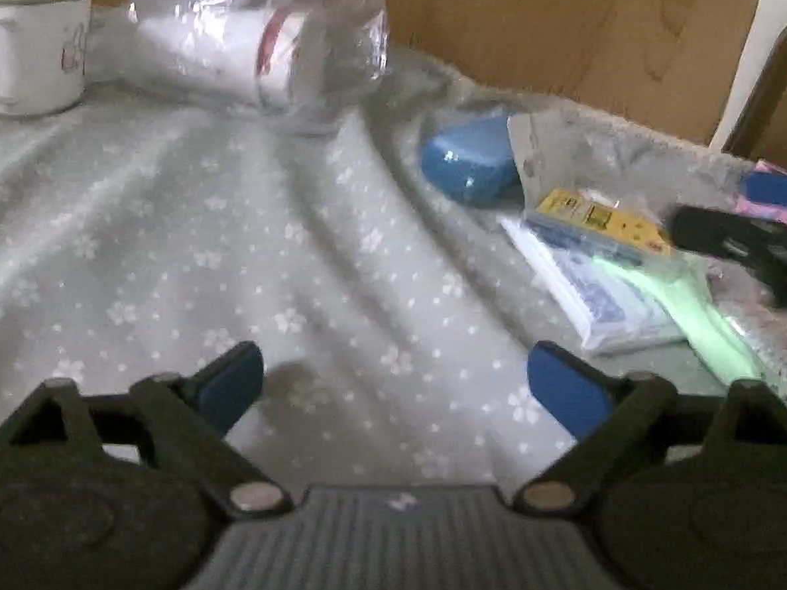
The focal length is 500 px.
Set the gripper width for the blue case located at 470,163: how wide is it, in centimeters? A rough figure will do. 6 cm.
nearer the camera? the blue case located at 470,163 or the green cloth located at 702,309 The green cloth.
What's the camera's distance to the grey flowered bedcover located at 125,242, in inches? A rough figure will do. 7 in.
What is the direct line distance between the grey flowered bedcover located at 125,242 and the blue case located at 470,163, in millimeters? 189 mm.
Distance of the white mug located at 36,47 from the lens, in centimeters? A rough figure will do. 24 cm.
